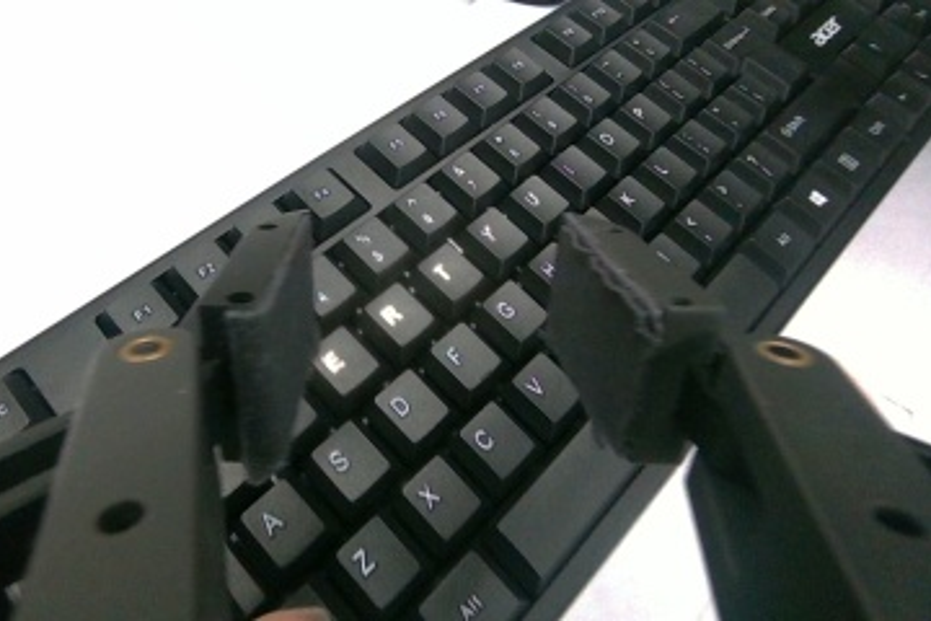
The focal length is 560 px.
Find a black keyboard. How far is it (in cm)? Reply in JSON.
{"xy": [720, 122], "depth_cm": 18.4}
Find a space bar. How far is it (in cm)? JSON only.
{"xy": [546, 523], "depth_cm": 12.3}
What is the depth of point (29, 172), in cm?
17.4
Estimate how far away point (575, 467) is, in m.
0.131
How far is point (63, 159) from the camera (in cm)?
17.8
